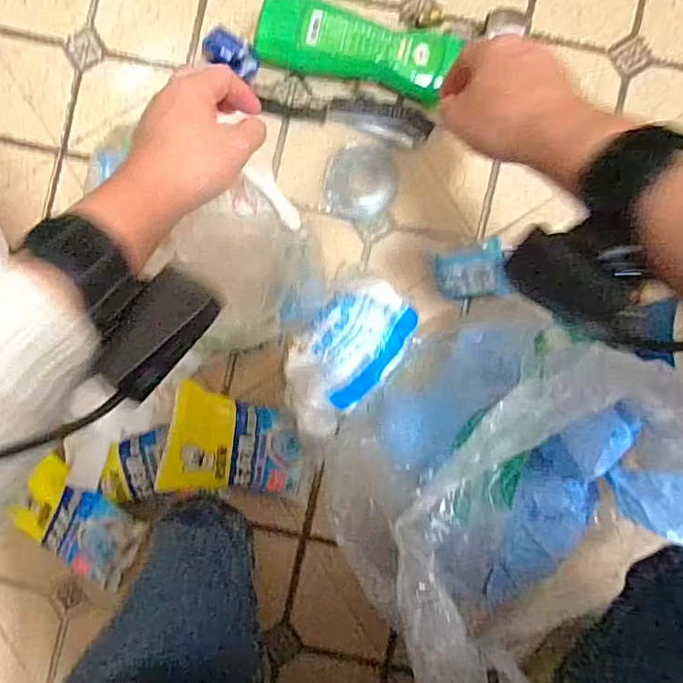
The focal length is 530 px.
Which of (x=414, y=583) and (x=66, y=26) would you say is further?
(x=66, y=26)

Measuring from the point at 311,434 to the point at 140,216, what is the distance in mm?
267

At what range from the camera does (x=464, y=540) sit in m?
0.344

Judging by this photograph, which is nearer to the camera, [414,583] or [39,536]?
[414,583]

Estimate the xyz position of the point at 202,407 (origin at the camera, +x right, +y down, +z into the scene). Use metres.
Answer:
(-0.122, 0.057, 0.448)

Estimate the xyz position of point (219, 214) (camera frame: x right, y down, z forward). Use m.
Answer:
(-0.109, -0.112, 0.457)

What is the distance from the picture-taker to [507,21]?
1.574ft

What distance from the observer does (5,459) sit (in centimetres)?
21.1

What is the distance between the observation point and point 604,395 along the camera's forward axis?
1.188ft

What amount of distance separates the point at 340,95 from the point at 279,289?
20.6cm

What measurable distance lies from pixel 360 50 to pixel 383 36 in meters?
0.023

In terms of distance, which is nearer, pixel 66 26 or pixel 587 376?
pixel 587 376

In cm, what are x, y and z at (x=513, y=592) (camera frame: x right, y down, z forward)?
(12.7, 18.9, 41.0)

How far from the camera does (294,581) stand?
1.667ft

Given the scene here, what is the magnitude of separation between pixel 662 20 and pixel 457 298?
0.340 m

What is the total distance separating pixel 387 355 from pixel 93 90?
1.272 feet

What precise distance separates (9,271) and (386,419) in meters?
0.283

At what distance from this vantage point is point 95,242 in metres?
0.245

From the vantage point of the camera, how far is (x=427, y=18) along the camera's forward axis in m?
0.513

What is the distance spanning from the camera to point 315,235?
20.28 inches

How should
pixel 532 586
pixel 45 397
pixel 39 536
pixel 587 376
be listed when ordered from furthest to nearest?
pixel 39 536 → pixel 532 586 → pixel 587 376 → pixel 45 397

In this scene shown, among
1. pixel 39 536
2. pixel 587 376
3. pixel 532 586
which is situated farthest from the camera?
pixel 39 536

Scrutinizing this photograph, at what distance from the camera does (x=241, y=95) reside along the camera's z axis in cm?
34.9
